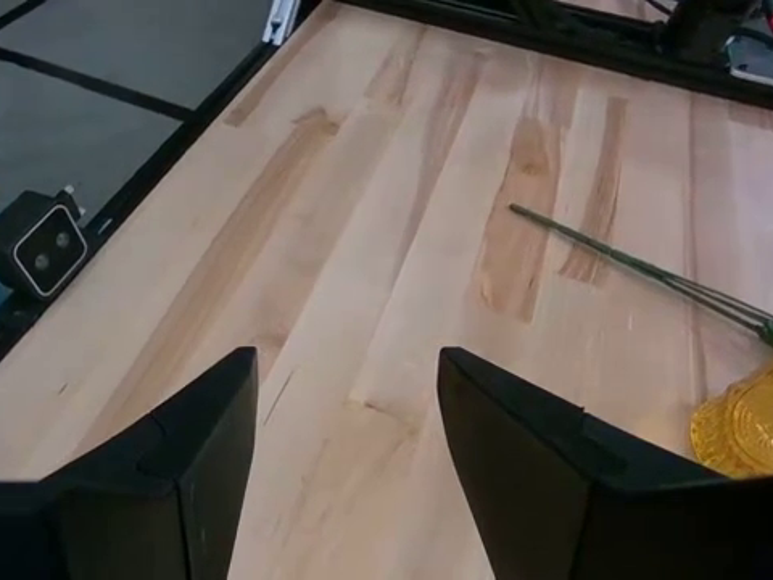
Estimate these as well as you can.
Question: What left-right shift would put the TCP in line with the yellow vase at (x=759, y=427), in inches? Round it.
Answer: right 8 inches

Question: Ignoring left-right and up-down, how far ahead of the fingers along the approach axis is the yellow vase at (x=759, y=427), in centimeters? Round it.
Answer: 11 centimeters

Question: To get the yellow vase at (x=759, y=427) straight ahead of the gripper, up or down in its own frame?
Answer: down

